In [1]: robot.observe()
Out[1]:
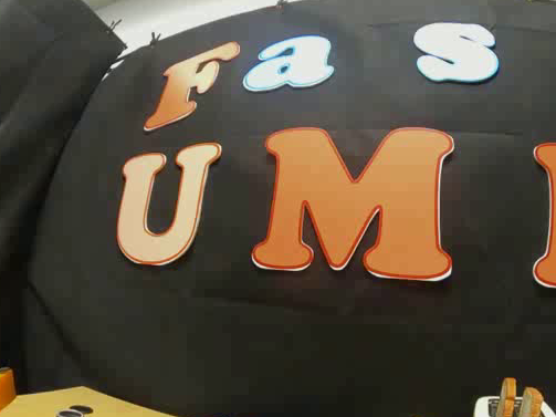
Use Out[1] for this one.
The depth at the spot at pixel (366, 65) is seventy-four centimetres.
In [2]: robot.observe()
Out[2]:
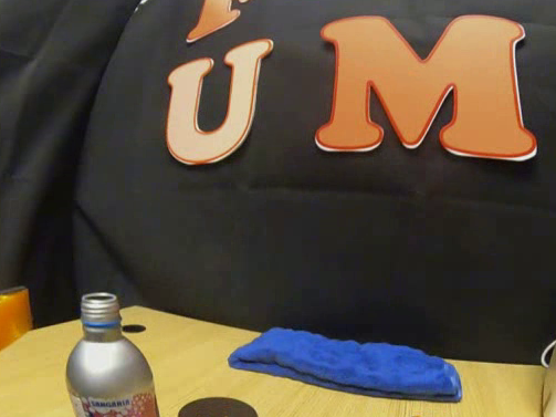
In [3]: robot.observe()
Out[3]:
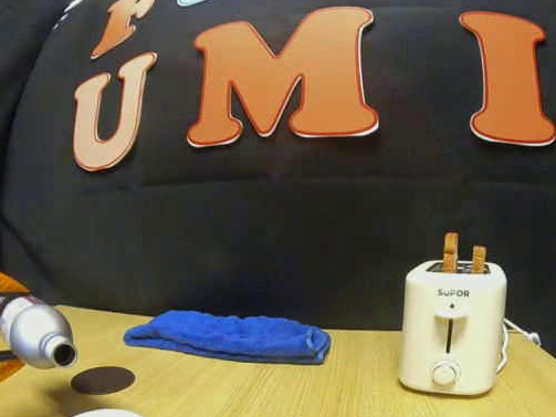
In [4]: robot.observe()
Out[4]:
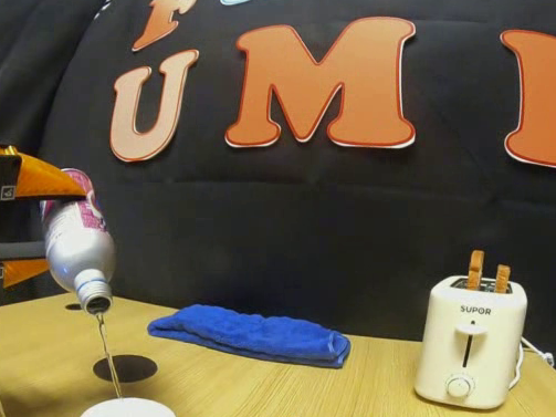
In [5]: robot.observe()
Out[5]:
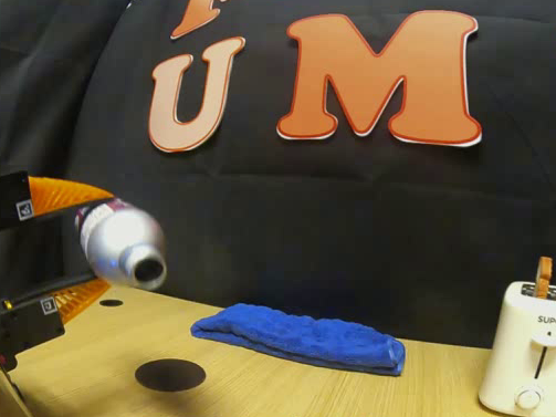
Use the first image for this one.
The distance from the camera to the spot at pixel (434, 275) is fifty-four centimetres.
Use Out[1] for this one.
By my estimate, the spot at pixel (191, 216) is seventy-seven centimetres from the camera.
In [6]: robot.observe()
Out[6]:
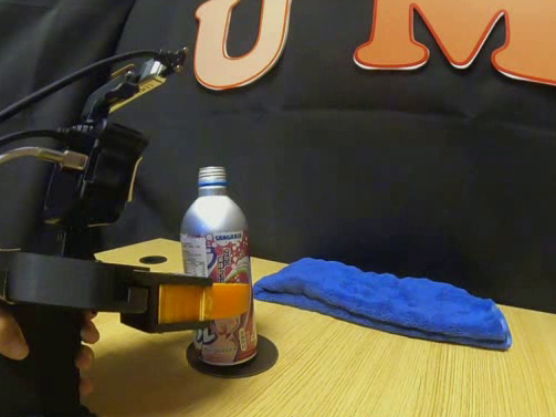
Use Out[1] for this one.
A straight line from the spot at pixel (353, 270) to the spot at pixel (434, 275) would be fifteen centimetres long.
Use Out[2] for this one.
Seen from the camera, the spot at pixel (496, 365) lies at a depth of forty-seven centimetres.
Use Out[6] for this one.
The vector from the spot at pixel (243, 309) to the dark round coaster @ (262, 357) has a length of eleven centimetres.
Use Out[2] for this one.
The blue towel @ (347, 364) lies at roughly forty-seven centimetres from the camera.
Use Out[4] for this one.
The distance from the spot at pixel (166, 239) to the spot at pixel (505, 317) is seventy-one centimetres.
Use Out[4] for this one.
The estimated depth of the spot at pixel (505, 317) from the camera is thirty centimetres.
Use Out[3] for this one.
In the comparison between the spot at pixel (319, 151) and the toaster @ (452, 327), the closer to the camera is the toaster @ (452, 327).
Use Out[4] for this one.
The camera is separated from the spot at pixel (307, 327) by sixty-two centimetres.
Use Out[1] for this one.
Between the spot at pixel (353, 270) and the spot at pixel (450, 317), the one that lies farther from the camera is the spot at pixel (353, 270).
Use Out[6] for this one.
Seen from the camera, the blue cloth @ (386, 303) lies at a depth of forty-three centimetres.
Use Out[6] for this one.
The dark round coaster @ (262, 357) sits thirty-four centimetres from the camera.
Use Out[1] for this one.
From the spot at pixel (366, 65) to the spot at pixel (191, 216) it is fifty-five centimetres.
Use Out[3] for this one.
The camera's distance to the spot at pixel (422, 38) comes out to fifty-two centimetres.
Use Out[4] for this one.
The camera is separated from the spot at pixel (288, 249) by sixty-seven centimetres.
